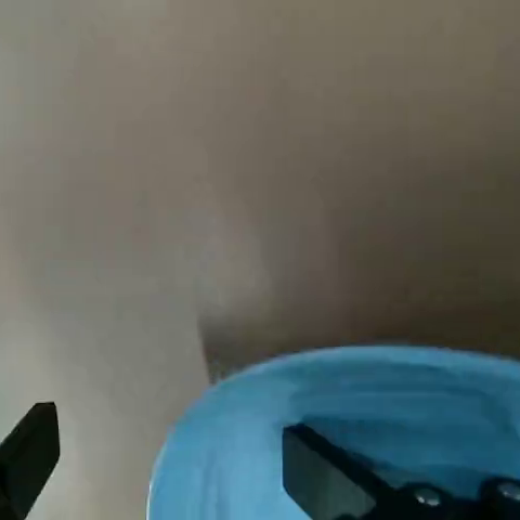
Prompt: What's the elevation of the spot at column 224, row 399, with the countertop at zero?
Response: Relative to the countertop, the height of the spot at column 224, row 399 is 16 mm.

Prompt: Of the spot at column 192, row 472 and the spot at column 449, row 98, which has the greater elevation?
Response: The one that's higher is the spot at column 192, row 472.

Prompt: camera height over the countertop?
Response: The camera is 113 mm above the countertop.

